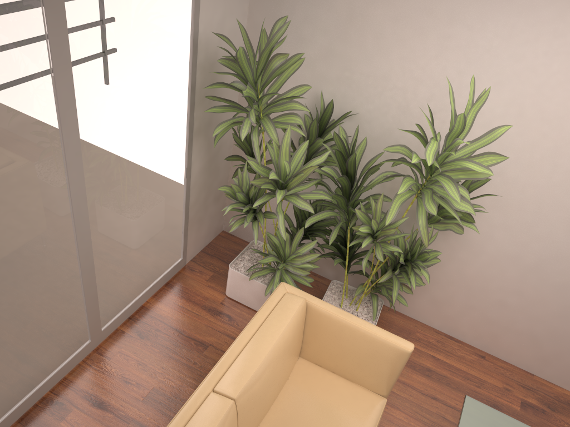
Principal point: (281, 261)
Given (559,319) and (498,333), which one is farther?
(498,333)

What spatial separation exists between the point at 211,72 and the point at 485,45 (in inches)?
65.3

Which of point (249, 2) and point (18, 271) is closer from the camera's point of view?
point (18, 271)

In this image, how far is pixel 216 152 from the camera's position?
3733mm

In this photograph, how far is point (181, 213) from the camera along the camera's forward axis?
143 inches

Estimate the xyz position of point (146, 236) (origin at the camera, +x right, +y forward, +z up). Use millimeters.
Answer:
(-911, 3307, 169)

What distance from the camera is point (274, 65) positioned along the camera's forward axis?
8.66ft

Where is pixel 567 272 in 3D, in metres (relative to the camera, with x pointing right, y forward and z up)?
(1.90, 3.26, -0.07)

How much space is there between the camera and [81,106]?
2.29m

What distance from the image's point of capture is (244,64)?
2.62 metres

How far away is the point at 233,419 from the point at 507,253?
224 centimetres

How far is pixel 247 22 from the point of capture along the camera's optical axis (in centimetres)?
333

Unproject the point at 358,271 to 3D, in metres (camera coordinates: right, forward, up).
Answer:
(0.55, 3.55, -0.08)

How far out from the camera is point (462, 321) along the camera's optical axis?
12.7ft

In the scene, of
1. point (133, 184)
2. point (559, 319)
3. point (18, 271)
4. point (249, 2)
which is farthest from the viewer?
point (559, 319)

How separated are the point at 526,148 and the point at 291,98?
146cm

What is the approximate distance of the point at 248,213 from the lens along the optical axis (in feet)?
10.6

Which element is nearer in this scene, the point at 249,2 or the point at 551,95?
the point at 551,95

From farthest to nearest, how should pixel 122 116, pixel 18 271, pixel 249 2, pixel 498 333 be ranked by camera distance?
pixel 498 333, pixel 249 2, pixel 122 116, pixel 18 271

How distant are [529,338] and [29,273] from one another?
338cm

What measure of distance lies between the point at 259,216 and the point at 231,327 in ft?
3.09

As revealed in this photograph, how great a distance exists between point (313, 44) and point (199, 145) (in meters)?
1.02

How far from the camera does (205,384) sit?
2345 millimetres
